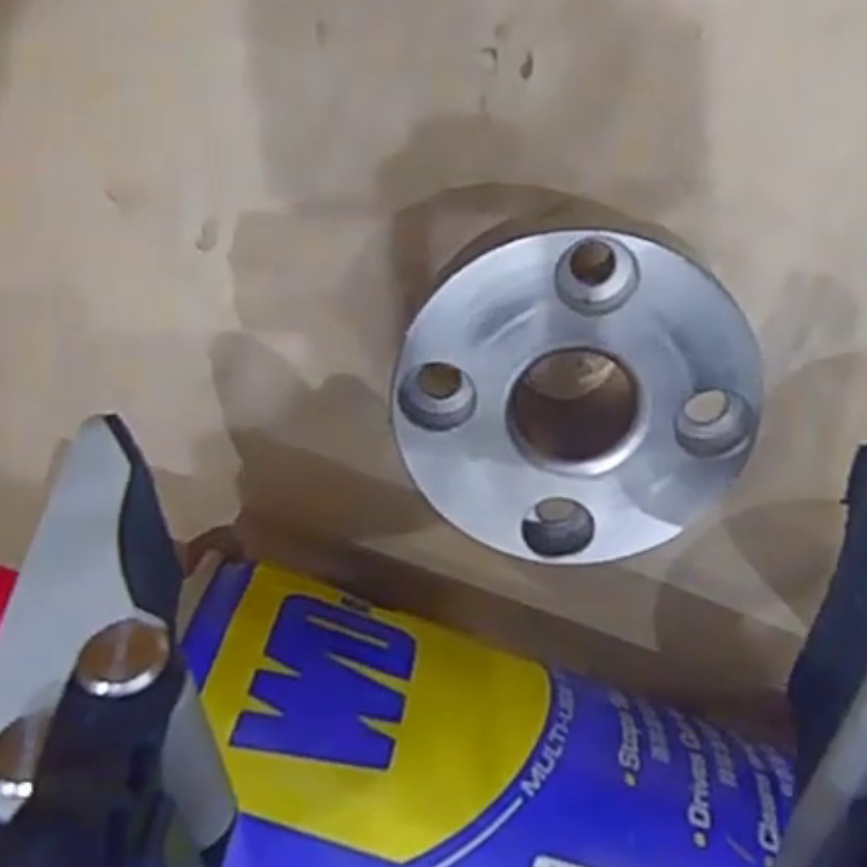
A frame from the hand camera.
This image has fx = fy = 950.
Would the round metal flange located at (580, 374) appear on the right or left if this photo were shown mirrored?
Answer:
left
For the shortest reach from an image edge to the round metal flange, should the arm enter from the right or left edge?
Answer:
right
